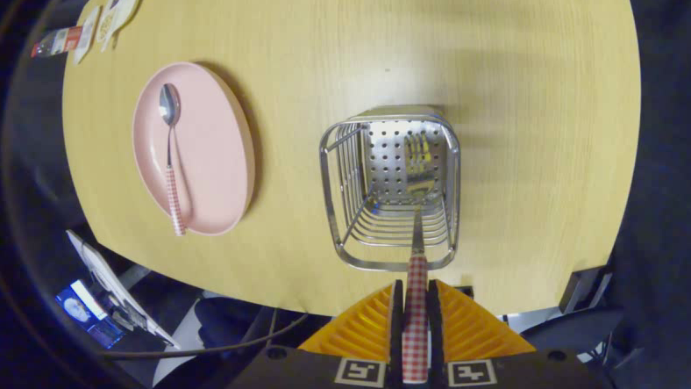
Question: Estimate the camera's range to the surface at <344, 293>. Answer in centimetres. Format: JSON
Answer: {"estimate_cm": 32.8}

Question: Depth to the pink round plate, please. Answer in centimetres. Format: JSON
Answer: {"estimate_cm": 29.7}

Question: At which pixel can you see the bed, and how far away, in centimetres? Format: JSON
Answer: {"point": null, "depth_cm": null}

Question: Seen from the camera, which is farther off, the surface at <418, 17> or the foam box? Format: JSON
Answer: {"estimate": null}

